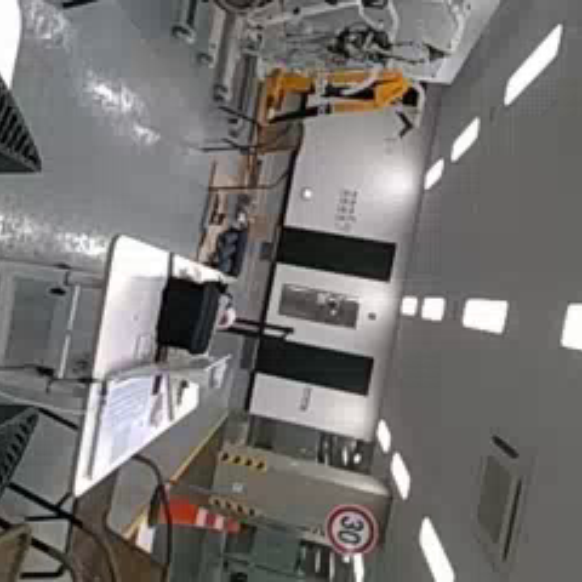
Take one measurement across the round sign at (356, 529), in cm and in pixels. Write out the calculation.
Actual size ≈ 47.1 cm
Edges: (326, 529), (377, 529)
Apparent size = 377 - 326 = 51 px
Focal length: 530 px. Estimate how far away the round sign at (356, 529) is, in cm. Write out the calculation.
Distance from the camera = focal length · actual size / apparent size = 530 · 47.1 / 51 = 489.5 cm
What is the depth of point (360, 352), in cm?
931.5
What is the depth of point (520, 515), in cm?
349.6
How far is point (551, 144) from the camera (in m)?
4.094
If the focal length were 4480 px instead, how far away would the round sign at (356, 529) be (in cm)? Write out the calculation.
Distance from the camera = focal length · actual size / apparent size = 4480 · 47.1 / 51 = 4137.4 cm
